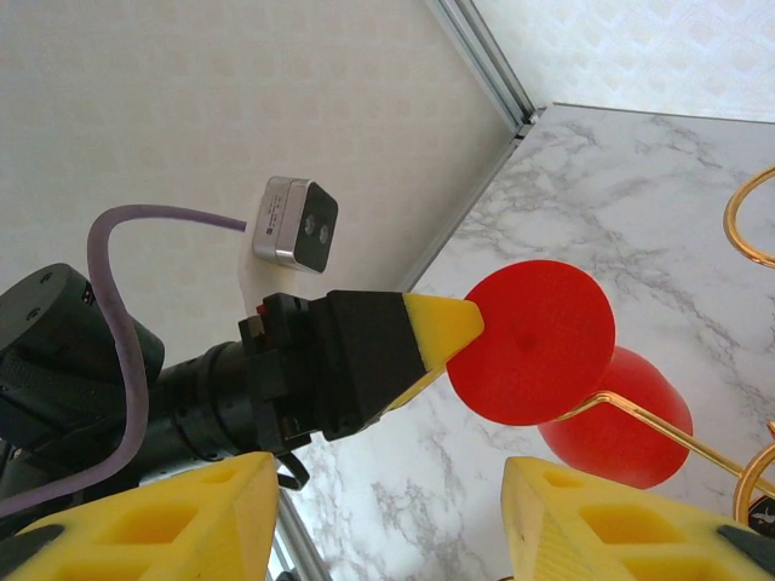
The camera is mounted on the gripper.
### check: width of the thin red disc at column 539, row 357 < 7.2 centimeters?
yes

